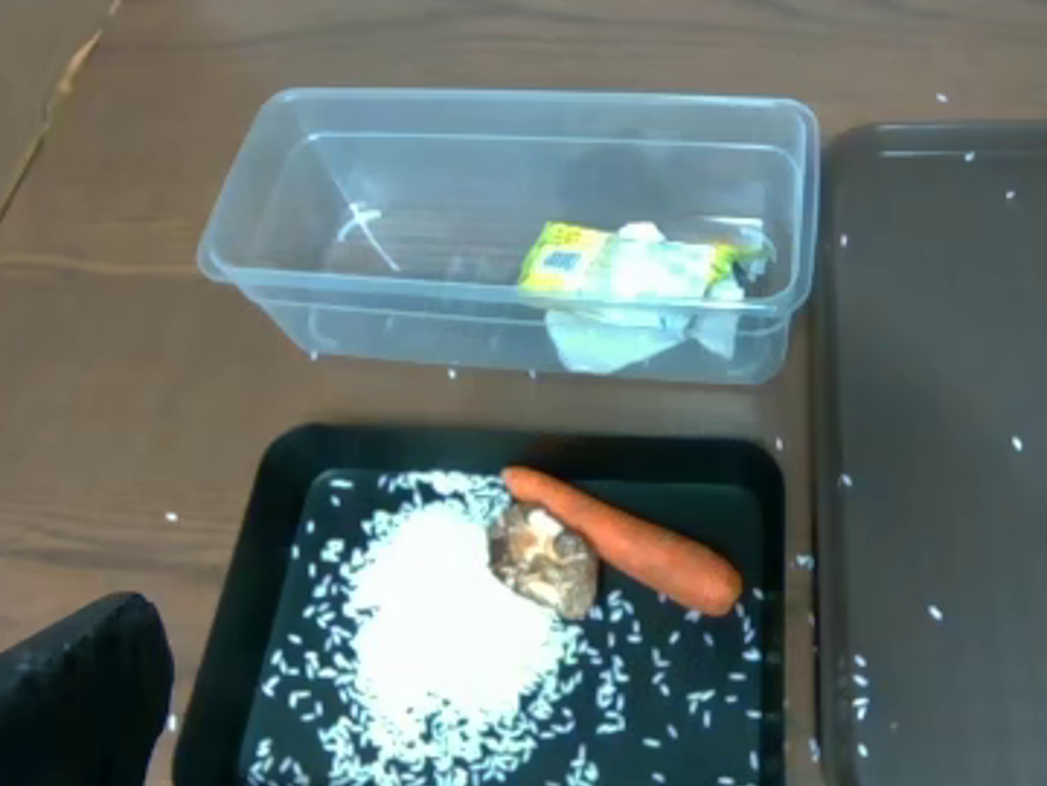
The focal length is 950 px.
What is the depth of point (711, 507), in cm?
48.9
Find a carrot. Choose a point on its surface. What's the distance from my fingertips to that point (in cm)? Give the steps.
Where the fingertips would meet: at (608, 638), depth ≈ 9.5 cm
Carrot: at (641, 548), depth ≈ 45.7 cm
Forward = object depth - fingertip depth = 45.7 - 9.5 = 36.2 cm
Right of the fingertips ≈ 1.2 cm
Down from the fingertips ≈ 8.5 cm
Distance = √(forward² + right² + down²) = √(36.2² + 1.2² + 8.5²) = 37.2 cm
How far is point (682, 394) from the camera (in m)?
0.527
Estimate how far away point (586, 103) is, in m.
0.523
